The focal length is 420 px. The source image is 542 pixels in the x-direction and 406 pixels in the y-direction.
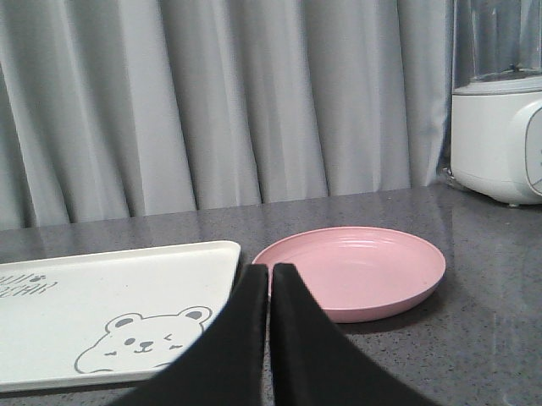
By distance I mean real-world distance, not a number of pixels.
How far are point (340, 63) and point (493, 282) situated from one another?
1.584 ft

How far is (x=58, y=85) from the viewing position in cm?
78.4

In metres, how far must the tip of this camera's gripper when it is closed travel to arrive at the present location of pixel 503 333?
0.305

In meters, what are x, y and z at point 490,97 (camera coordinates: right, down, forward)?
(0.313, -0.133, 0.602)

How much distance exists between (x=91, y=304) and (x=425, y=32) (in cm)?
67.9

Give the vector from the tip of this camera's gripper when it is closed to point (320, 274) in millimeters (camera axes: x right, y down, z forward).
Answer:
(56, 64, 349)

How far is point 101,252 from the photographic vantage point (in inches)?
25.36

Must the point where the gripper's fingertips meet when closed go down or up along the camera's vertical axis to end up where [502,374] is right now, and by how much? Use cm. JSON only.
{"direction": "down", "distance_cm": 10.0}

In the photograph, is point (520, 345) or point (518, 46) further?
point (518, 46)

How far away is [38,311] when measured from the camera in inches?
18.43

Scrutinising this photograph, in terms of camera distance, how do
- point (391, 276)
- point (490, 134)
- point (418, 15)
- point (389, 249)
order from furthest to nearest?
point (418, 15)
point (490, 134)
point (389, 249)
point (391, 276)

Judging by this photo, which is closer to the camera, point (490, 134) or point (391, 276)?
point (391, 276)

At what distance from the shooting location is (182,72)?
0.770 metres

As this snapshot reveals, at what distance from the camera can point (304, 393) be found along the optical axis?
0.198ft

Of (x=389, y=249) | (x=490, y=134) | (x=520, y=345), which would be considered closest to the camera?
(x=520, y=345)

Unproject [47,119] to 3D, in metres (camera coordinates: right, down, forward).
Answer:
(-0.422, -0.135, 0.800)

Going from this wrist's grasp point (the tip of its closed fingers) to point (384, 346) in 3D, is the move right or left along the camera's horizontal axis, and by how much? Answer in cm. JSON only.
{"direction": "right", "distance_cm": 9.3}

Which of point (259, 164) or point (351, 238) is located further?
point (259, 164)

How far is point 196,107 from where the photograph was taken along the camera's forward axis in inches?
30.99

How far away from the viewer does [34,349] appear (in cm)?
39.4

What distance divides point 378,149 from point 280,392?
2.417ft

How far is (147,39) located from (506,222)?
0.639 meters

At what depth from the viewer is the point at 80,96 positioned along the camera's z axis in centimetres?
76.0

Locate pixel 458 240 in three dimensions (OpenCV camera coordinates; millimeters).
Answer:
(237, 63, 534)

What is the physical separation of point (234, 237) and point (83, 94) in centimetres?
38.9

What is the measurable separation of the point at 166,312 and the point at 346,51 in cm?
55.7

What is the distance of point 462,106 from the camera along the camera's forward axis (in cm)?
66.5
